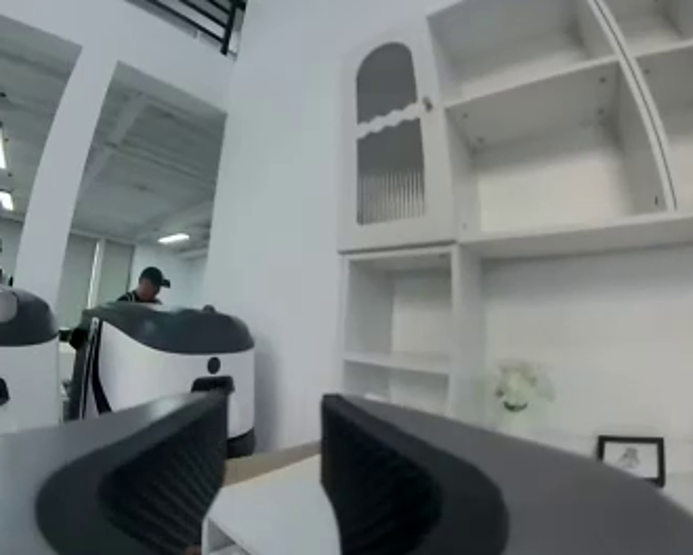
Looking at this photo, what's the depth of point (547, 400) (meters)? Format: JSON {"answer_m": 0.55}
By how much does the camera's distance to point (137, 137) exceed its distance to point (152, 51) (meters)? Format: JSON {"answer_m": 0.92}
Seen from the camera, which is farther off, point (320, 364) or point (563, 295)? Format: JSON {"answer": "point (320, 364)"}
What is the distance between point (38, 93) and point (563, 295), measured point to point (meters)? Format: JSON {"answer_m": 3.34}
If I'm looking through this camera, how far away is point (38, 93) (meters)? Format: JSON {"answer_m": 1.49}
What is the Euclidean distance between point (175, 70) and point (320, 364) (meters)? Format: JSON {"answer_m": 1.85}
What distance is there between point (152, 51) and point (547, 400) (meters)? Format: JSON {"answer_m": 2.29}
